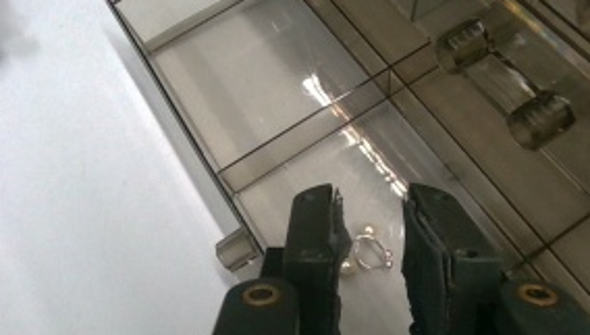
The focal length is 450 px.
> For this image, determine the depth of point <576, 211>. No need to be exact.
Approx. 14 centimeters.
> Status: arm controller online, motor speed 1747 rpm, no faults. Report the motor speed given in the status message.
The motor speed is 1747 rpm.
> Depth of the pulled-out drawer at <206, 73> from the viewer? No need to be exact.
Approx. 18 centimeters.
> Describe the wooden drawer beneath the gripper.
The drawer isn't wooden; it is made of clear, see-through plastic.
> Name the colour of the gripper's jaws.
Black
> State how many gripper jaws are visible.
Two
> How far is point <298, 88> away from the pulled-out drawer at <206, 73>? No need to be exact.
Approx. 4 centimeters.
